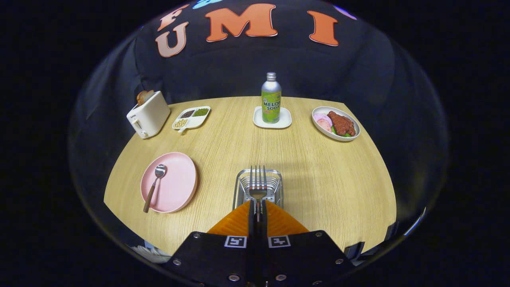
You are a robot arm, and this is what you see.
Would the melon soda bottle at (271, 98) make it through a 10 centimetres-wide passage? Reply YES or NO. YES
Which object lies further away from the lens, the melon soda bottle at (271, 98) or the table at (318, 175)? My answer is the melon soda bottle.
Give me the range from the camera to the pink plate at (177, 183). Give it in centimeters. The depth is 29.8 centimetres.
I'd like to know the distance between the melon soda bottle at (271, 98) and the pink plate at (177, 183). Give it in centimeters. ~39.2 centimetres
